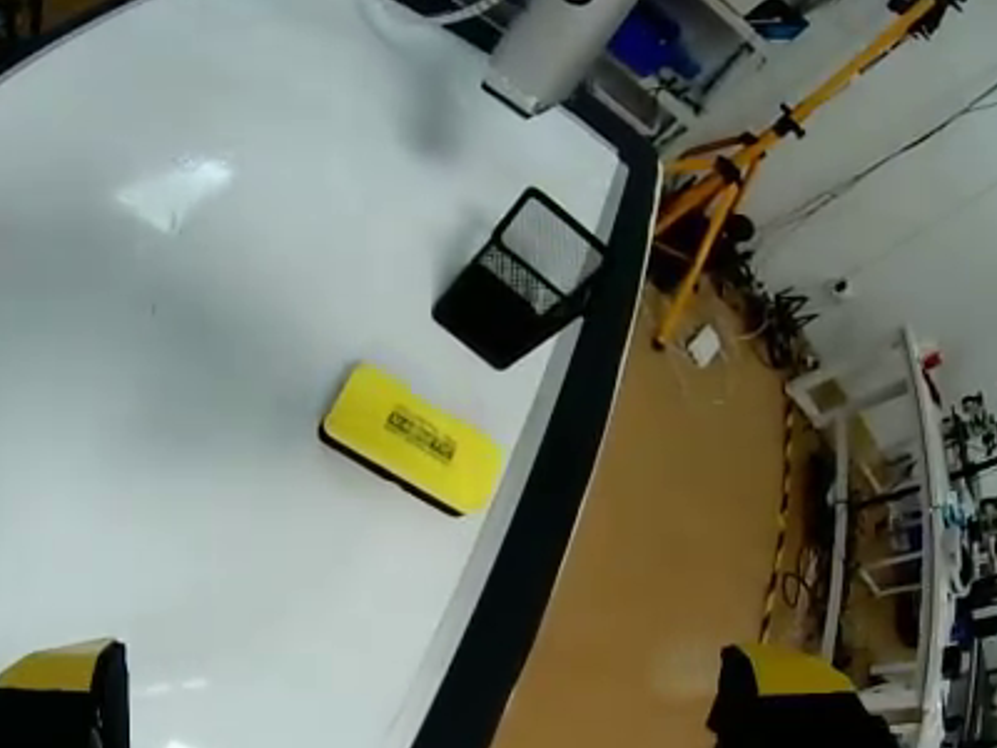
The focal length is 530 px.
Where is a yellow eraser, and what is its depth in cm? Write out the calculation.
Position in the image: (380, 425)
Opposite edges: (336, 396), (495, 490)
Span in the image = √((495 - 336)² + (490 - 396)²) = 185 px
Physical span ≈ 11.3 cm
Depth = focal length · physical span / span in the image = 530 · 11.3 / 185 = 32.4 cm
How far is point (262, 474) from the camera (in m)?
0.29
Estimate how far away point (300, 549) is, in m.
0.29
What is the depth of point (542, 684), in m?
1.17
